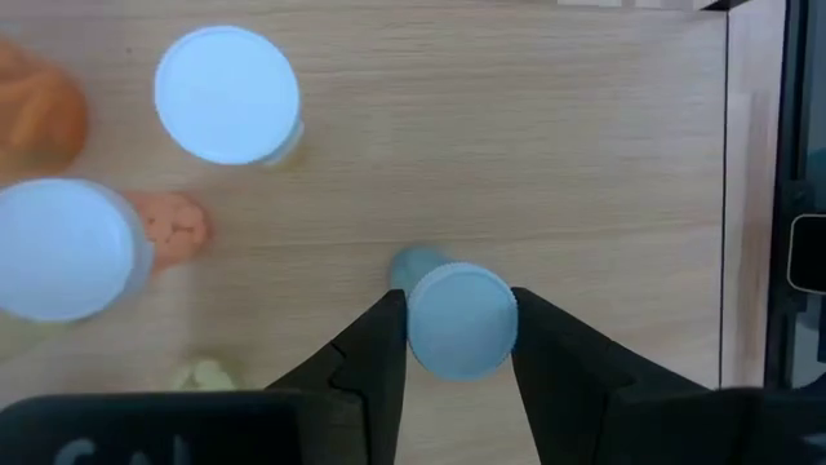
If someone named the wrong side of the small teal bottle at <461, 320> for the orange bottle at <71, 249> from the camera's view, which side would a correction say: right or left? Return JSON.

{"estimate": "left"}

For the white-capped bottle at <229, 96> to stay on its side of the gripper but get farther away, must it move right or left in the camera's view? Return JSON.

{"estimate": "left"}

Measuring the gap starting at the gripper and ending at the white-capped bottle at <229, 96>, which direction would the ruler point, from the camera's view, left or right? Return JSON.

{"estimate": "left"}

If the image were spun a whole turn in its own plane, would the small teal bottle at <461, 320> lie to the right or left of the orange bottle at <71, 249>? Return JSON.

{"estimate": "right"}

